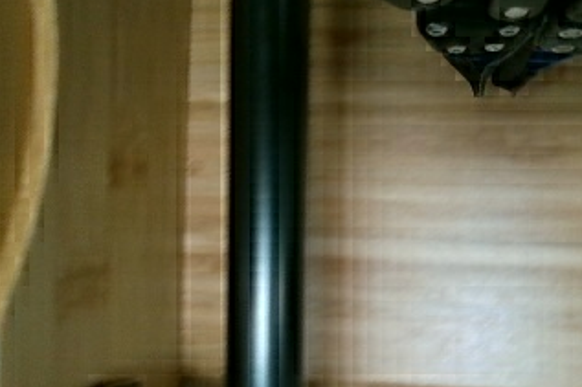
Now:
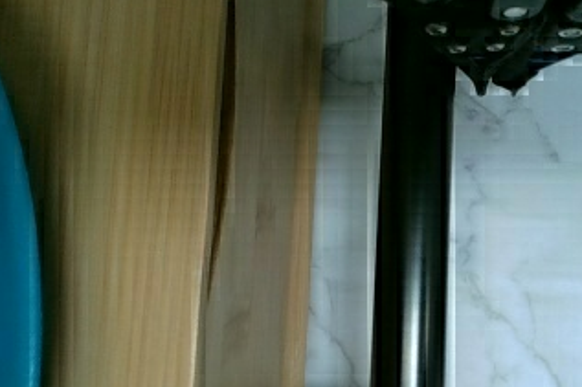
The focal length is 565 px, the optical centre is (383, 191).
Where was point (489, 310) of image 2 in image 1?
out of view
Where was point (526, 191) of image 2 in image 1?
out of view
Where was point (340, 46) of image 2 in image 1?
out of view
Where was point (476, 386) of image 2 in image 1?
out of view
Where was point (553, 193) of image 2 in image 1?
out of view
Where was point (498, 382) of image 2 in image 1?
out of view
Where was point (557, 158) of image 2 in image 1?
out of view
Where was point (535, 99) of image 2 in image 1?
out of view
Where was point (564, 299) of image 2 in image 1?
out of view
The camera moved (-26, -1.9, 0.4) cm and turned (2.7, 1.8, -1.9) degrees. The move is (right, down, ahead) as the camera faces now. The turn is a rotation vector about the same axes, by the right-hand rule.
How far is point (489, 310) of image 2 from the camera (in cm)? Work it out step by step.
Same point in image 1: out of view, so can't triangulate
Depth by eye ≈ 21.6 cm
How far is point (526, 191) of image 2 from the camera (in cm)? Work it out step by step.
Same point in image 1: out of view, so can't triangulate
Depth by eye ≈ 21.9 cm
